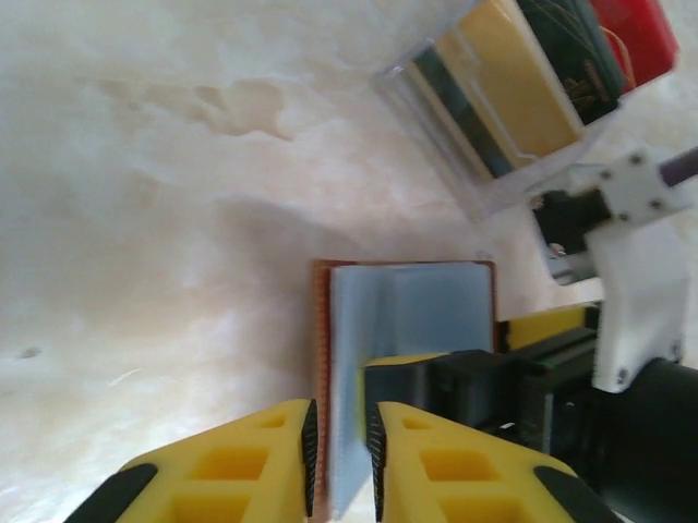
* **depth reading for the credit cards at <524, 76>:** 20.9 cm.
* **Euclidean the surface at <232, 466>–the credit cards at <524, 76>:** 21.6 cm.
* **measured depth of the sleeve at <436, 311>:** 21.7 cm.
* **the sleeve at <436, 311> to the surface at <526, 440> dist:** 8.8 cm.
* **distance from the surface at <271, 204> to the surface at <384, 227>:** 6.4 cm.
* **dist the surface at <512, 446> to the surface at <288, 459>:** 3.6 cm.
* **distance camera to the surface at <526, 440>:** 13.6 cm.
